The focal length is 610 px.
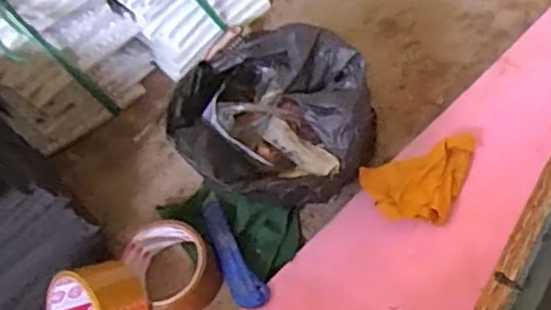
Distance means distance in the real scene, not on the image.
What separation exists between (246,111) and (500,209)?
26.9 centimetres

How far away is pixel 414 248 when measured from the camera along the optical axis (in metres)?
0.596

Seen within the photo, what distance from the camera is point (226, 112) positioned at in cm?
58.2

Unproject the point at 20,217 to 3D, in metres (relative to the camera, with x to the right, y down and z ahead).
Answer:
(-0.208, 0.055, 0.590)

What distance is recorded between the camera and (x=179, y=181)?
28.30 inches

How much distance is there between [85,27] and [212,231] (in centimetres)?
24.0

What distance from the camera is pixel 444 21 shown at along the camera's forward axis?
0.727 m

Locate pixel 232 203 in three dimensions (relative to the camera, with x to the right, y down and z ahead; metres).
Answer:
(-0.041, 0.053, 0.690)

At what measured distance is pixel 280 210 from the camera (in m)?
0.664

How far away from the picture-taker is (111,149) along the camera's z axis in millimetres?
745

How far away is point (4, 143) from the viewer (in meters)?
0.680

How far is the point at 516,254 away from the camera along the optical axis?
21.20 inches

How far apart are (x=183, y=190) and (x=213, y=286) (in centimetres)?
11.9

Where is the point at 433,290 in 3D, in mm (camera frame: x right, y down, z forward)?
(153, 131, 573)

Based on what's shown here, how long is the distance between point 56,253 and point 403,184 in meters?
0.335

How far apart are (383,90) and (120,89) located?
297 mm

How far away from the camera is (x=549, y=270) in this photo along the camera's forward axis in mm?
547
